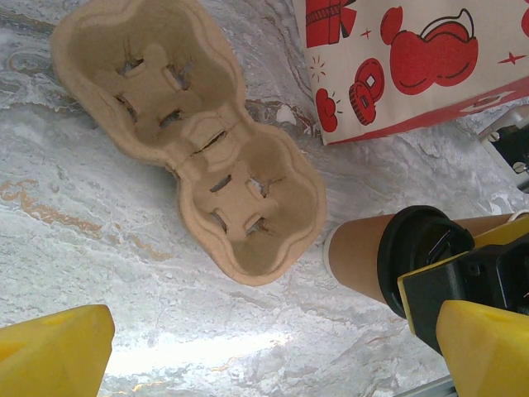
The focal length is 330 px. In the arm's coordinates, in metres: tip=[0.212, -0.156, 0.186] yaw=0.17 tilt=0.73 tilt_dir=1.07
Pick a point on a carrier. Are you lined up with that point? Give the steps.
Carrier: pixel (190, 132)
Going straight down, the gripper lands at: (161, 266)
Offset right in the picture: about 0.006 m
Offset up in the picture: about 0.090 m
Picture right, in the arm's axes = (cos(yaw), sin(yaw)) = (cos(0.17), sin(0.17)) = (0.986, 0.169)
Picture up, in the arm's axes = (-sin(yaw), cos(yaw)) = (-0.169, 0.986)
Move = offset right * picture right + offset up * picture up = 0.006 * (0.986, 0.169) + 0.090 * (-0.169, 0.986) = (-0.009, 0.090) m
Target = tip + move = (0.212, -0.156) + (-0.009, 0.090) = (0.203, -0.066) m
Length of the move = sqrt((-0.009)^2 + 0.090^2) = 0.090 m
Lined up (within 0.02 m)? 0.090 >= 0.02, so no
